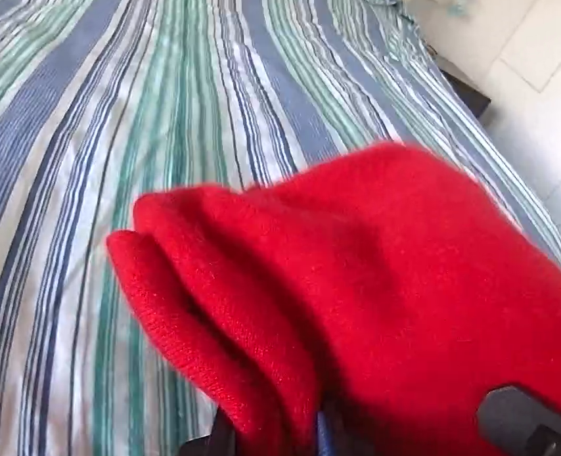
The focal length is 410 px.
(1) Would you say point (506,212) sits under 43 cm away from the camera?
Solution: no
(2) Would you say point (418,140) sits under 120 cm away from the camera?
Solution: yes
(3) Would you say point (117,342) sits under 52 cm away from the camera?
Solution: yes
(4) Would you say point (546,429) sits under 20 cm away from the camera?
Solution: yes
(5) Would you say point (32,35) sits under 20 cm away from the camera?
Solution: no
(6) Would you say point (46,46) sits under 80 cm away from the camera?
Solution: yes
